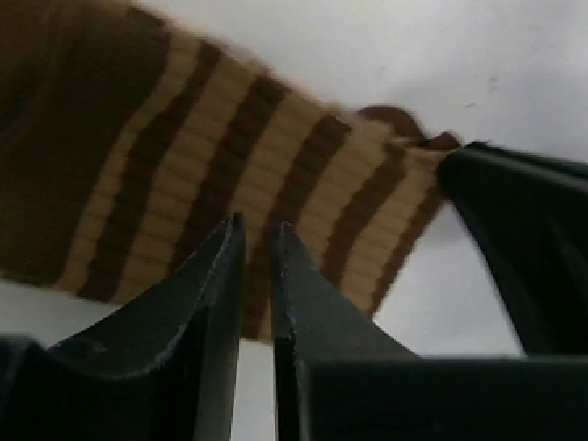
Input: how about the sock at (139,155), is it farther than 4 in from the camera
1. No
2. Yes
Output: 2
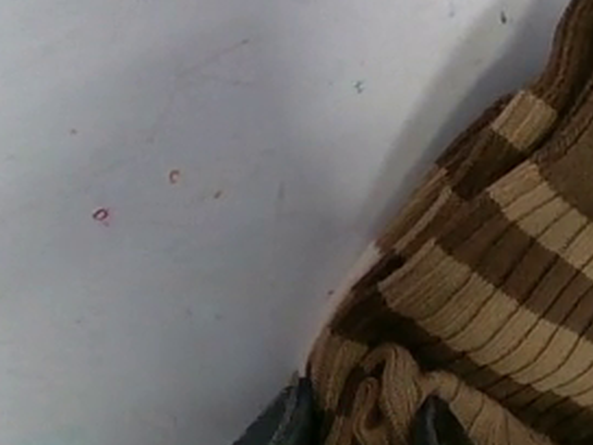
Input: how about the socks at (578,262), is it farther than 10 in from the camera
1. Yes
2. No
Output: 2
